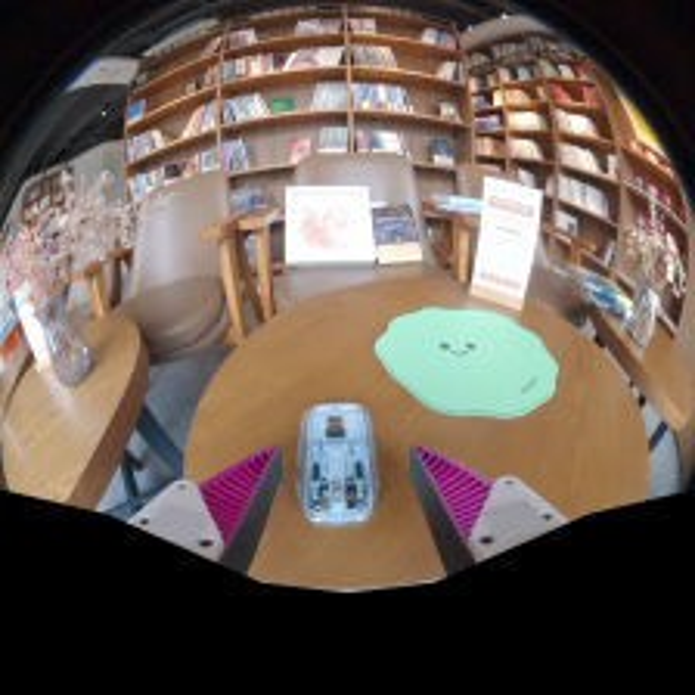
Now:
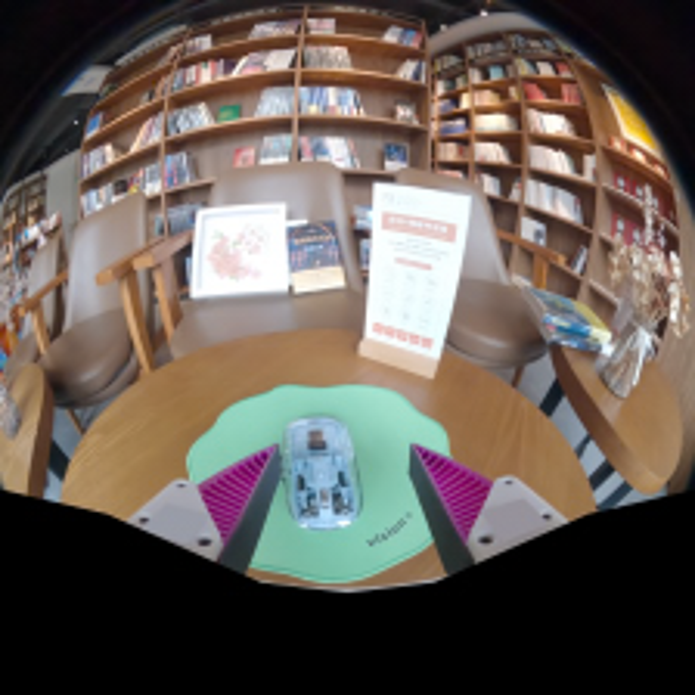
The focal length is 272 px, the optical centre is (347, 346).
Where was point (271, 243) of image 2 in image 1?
[356, 220]
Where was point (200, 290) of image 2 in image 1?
[293, 256]
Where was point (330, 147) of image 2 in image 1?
[384, 140]
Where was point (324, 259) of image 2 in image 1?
[403, 236]
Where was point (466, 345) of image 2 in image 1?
hidden
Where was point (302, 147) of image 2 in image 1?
[358, 139]
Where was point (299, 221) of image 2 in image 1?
[379, 203]
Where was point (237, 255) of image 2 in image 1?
[326, 229]
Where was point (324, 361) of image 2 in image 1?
[447, 296]
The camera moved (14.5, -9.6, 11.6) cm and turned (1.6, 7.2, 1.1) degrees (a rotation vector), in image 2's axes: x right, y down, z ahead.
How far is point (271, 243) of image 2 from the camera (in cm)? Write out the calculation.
Same point in image 1: (356, 220)
Lens distortion: too large to triangulate
Depth by eye ≈ 75.6 cm
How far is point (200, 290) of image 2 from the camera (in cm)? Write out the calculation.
Same point in image 1: (293, 256)
Lens distortion: too large to triangulate
Depth by eye ≈ 69.7 cm
